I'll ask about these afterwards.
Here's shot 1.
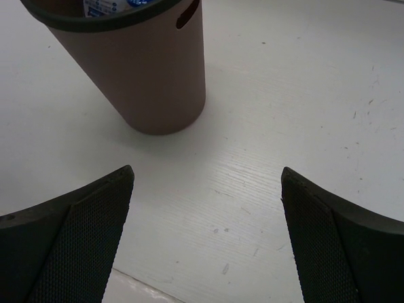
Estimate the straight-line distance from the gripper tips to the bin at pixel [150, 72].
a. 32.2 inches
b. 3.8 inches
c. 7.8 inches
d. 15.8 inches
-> c
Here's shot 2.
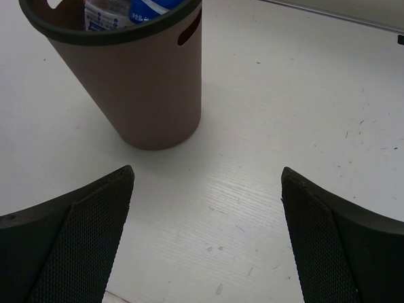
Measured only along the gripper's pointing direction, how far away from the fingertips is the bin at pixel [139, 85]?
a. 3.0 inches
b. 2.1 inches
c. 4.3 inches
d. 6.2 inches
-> d
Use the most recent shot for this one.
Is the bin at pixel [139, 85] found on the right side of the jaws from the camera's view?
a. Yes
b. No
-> b
